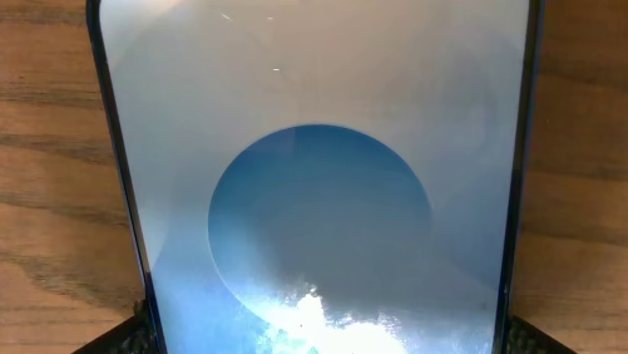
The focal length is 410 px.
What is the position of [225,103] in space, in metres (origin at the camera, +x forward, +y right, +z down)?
(0.074, -0.016, -0.013)

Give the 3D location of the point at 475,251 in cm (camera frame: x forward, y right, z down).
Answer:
(7.9, 3.2, 1.5)

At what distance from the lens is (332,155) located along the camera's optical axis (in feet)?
0.247

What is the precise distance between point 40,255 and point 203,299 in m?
0.038

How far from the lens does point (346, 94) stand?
7.2 centimetres

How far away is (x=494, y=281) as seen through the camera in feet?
0.267

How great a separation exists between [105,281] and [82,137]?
33 mm

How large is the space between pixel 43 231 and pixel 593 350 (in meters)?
0.126

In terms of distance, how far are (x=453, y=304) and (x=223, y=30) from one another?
6.9 centimetres

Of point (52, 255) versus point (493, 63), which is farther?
point (52, 255)

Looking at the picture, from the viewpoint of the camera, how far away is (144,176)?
7.9 cm

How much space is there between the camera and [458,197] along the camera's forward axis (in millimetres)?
77

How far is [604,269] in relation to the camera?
8.4 cm

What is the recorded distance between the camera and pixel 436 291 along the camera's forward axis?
8.2 cm

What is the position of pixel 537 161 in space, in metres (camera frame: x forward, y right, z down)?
(0.078, 0.044, -0.003)

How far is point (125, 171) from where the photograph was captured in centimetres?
8.0

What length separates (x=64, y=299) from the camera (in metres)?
0.094

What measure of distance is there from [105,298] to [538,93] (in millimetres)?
101

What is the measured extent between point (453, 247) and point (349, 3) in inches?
1.94
